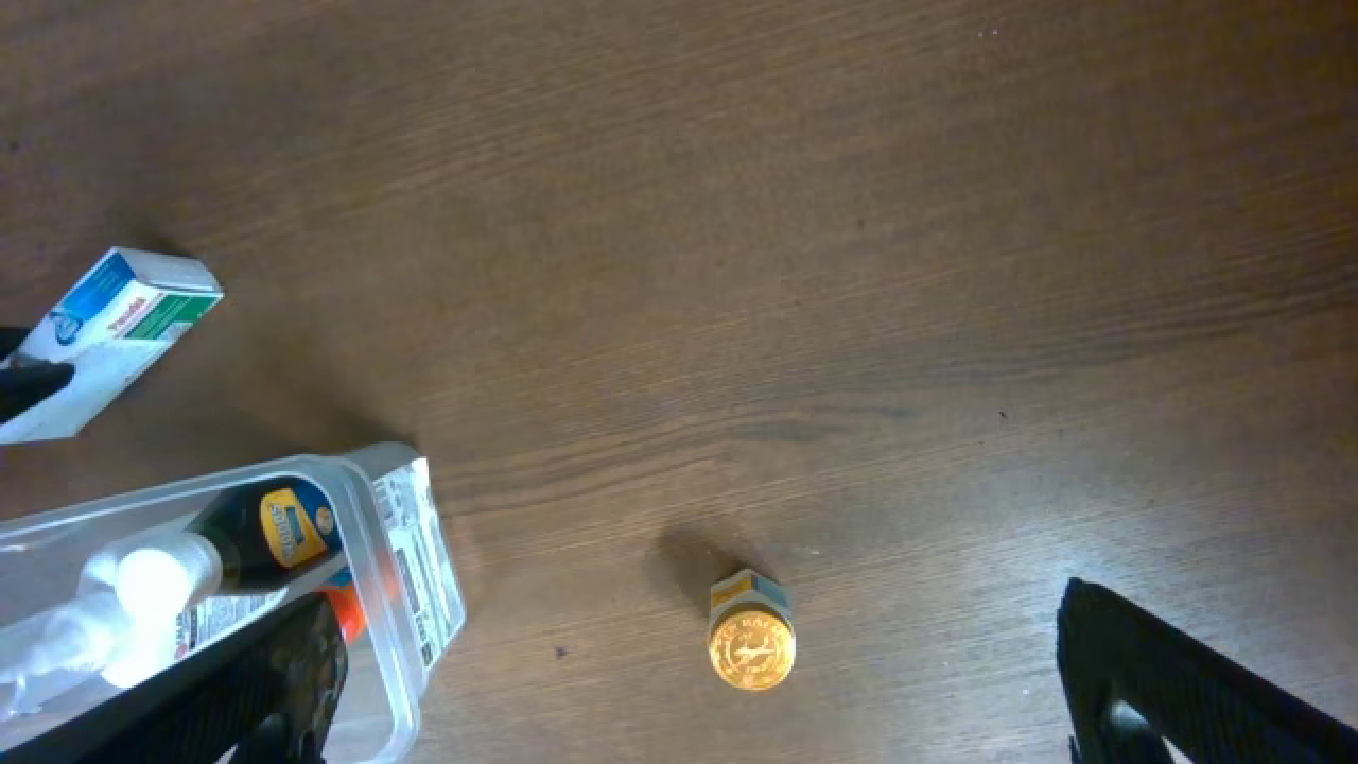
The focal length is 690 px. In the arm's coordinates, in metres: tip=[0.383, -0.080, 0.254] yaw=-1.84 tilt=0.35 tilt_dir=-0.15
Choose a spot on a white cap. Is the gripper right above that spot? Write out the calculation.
White cap: pixel (166, 580)
Spot straight below the gripper: (697, 409)
Offset right in the image ~ -0.198 m
Offset up in the image ~ -0.055 m
Image right, in the arm's axes = (cos(yaw), sin(yaw)) = (cos(-1.84), sin(-1.84)) = (-0.266, -0.964)
Image up, in the arm's axes = (-sin(yaw), cos(yaw)) = (0.964, -0.266)
Move = offset right * image right + offset up * image up = -0.198 * (-0.266, -0.964) + (-0.055) * (0.964, -0.266) = (0.000, 0.206) m
Goal = tip + move = (0.383, -0.080) + (0.000, 0.206) = (0.383, 0.126) m
Distance to move = sqrt(0.000**2 + 0.206**2) = 0.206 m
Lined up (within 0.02 m)? 0.206 >= 0.02, so no
